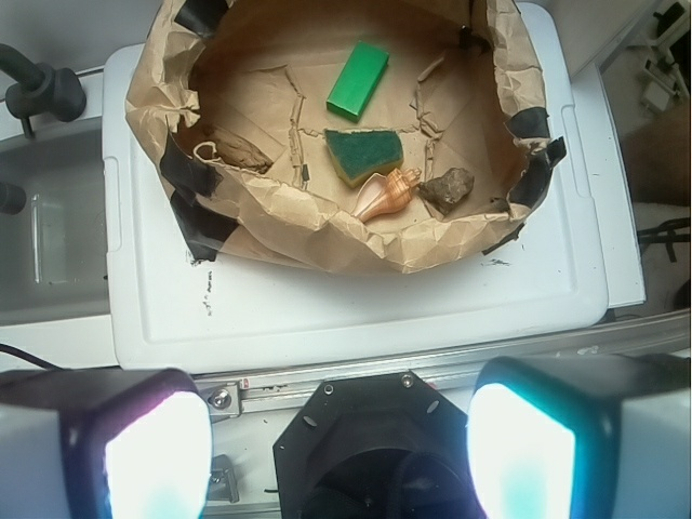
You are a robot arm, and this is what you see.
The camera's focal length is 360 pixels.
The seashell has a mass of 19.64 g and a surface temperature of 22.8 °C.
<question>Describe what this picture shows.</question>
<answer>A crumpled brown paper bag patched with black tape sits open on a white plastic lid, holding a few small items such as a sponge, a seashell and a green block, with two glowing gripper fingers in the foreground.</answer>
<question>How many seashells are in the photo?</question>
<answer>There is one seashell.</answer>
<question>dist the spot at [402, 284] to the dark green sponge at [366, 152]? Measure in cm. Round it. Tell me briefly.</question>
<answer>Best guess: 11 cm.</answer>
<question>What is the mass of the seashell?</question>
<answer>The seashell has a mass of 19.64 g.</answer>
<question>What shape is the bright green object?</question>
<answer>A rectangular block</answer>
